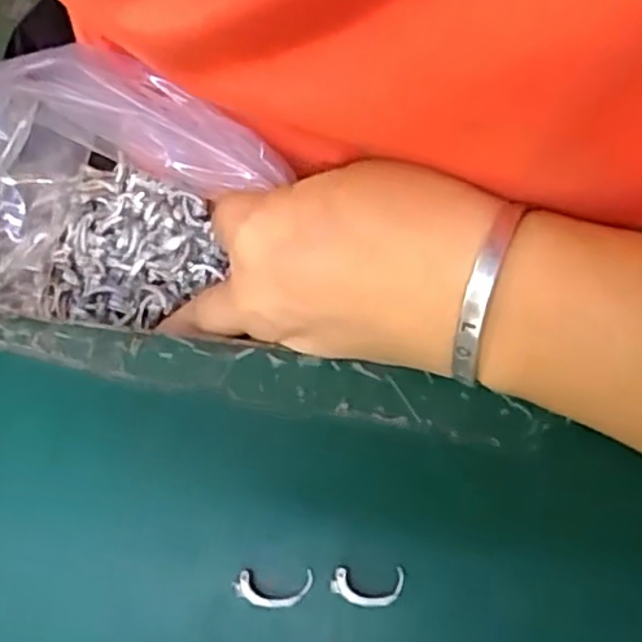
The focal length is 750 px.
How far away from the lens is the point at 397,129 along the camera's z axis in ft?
0.738

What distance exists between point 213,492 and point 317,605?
1.88 inches

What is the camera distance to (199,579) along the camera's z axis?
0.233 meters

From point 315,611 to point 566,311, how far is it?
0.115m

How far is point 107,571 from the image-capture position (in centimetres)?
23.5

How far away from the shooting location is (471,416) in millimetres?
243

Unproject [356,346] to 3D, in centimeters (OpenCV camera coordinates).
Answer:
(1.1, 0.8, 23.7)

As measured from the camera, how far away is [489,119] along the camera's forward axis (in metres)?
0.198

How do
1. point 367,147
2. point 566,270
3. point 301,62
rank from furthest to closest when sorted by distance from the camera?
point 367,147 > point 301,62 > point 566,270

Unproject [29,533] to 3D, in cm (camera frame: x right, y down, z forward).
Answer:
(-9.3, 6.8, 23.9)

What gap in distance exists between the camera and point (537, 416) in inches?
9.52

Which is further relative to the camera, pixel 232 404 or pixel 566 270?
pixel 232 404

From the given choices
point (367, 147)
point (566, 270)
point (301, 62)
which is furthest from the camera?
point (367, 147)

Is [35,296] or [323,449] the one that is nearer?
[323,449]

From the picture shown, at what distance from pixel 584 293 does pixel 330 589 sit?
0.115 m

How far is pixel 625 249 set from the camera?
0.200 m

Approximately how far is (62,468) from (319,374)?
8.9 centimetres

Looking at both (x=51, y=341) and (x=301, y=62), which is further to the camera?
(x=51, y=341)

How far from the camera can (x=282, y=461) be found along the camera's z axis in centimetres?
24.1

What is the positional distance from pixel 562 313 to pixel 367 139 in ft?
0.286

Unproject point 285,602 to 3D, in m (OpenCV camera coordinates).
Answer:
(-0.010, 0.084, 0.225)

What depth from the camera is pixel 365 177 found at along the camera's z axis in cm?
22.5

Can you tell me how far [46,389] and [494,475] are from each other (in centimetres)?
15.0
